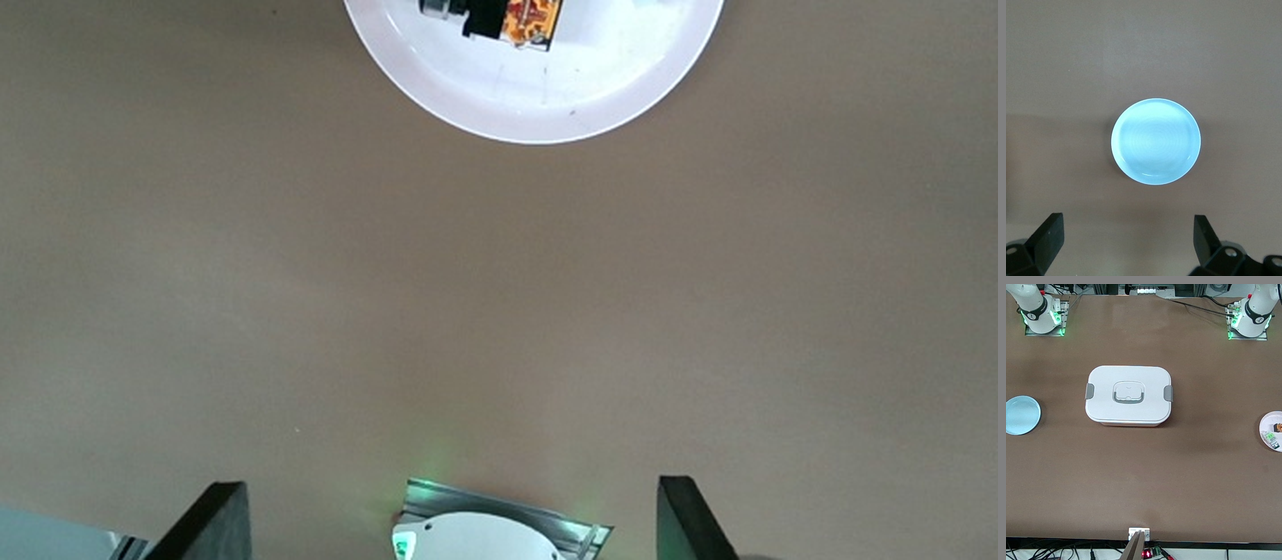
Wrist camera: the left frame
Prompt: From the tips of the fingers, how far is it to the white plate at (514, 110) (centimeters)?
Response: 25.6

